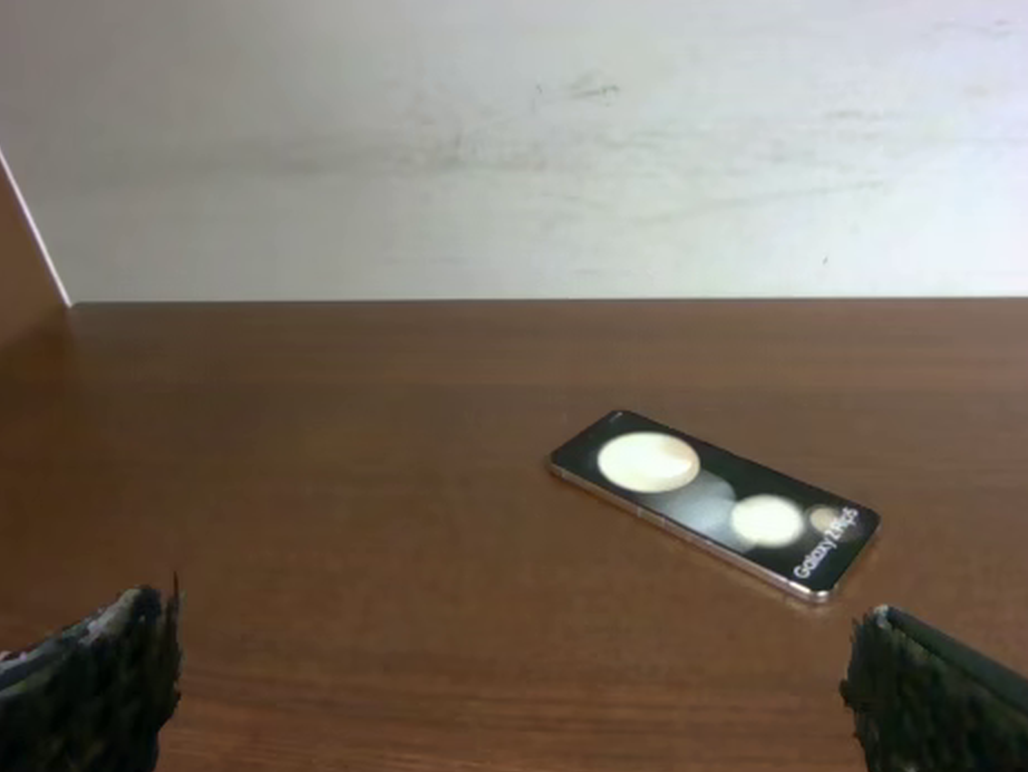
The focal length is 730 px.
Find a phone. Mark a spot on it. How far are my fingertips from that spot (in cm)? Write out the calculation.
Where the fingertips would meet: pixel (520, 641), depth ≈ 9.5 cm
Phone: pixel (761, 518), depth ≈ 36.4 cm
Ahead = object depth − fingertip depth = 36.4 − 9.5 = 26.9 cm
Right of the fingertips ≈ 11.8 cm
Down from the fingertips ≈ 3.4 cm
Total distance = √(ahead² + right² + down²) = √(26.9² + 11.8² + 3.4²) = 29.6 cm
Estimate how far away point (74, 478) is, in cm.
45.1
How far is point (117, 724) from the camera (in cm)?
8.2
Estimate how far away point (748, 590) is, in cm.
33.0
